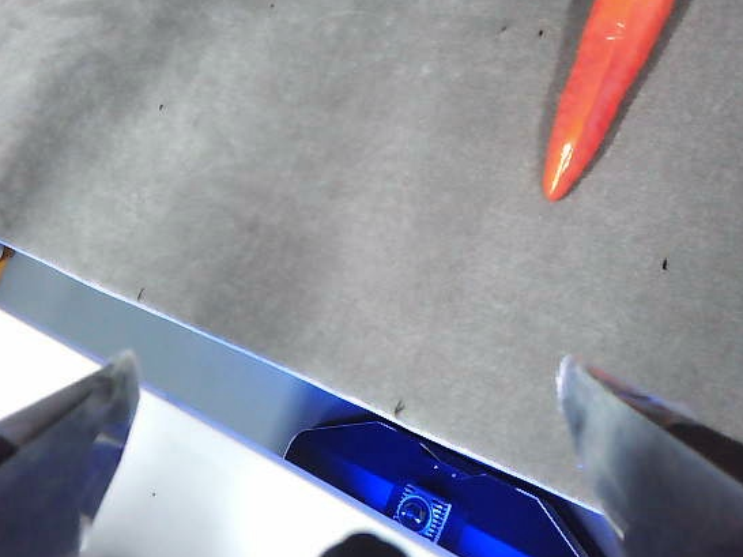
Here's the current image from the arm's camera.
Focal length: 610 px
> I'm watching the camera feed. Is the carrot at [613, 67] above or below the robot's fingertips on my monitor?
In the image, the carrot at [613, 67] is above the robot's fingertips.
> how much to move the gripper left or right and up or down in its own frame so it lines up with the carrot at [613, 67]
Move 140mm to the right and 47mm up.
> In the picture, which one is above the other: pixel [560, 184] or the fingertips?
In the picture, pixel [560, 184] is above the fingertips.
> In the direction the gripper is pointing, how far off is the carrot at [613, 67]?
Roughly 229mm ahead of the tips.
